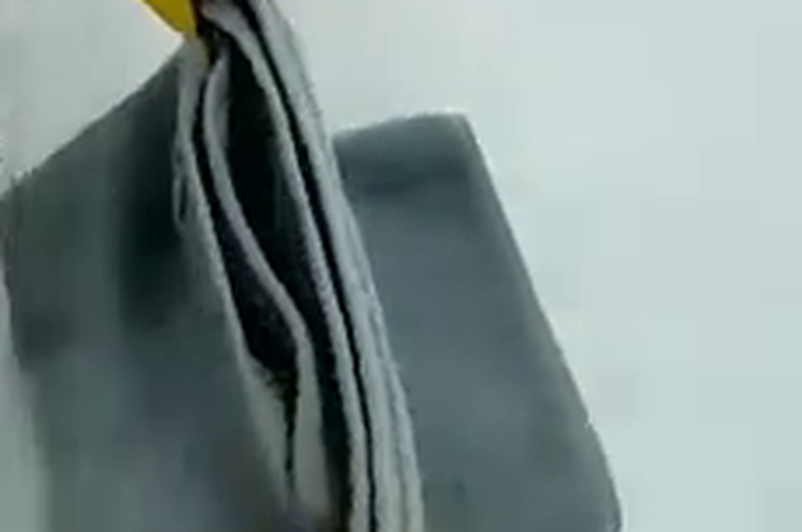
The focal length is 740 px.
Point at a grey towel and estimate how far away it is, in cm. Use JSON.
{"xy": [288, 351], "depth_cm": 13.6}
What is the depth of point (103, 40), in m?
0.334
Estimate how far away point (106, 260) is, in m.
0.272
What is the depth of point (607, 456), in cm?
25.1
